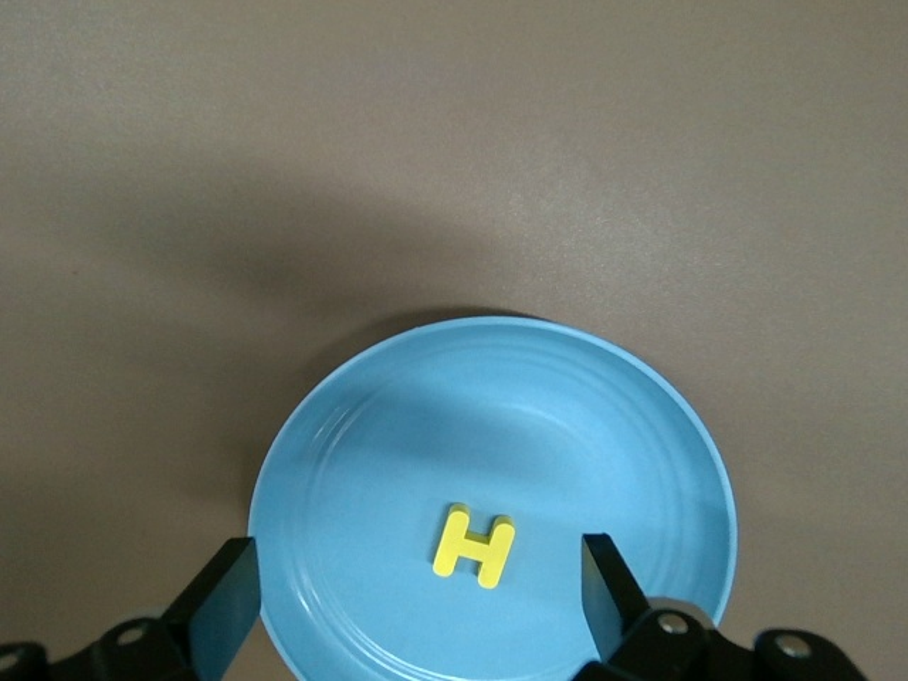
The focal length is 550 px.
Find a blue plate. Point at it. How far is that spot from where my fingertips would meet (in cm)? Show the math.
Where the fingertips would meet: at (420, 542), depth ≈ 16.4 cm
Blue plate: at (528, 422), depth ≈ 23.1 cm
Forward = object depth - fingertip depth = 23.1 - 16.4 = 6.7 cm
Right of the fingertips ≈ 4.1 cm
Down from the fingertips ≈ -2.6 cm
Straight-line distance = √(forward² + right² + down²) = √(6.7² + 4.1² + (-2.6)²) = 8.3 cm
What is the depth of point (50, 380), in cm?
23.2
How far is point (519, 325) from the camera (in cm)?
20.4
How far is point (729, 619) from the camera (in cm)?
25.2
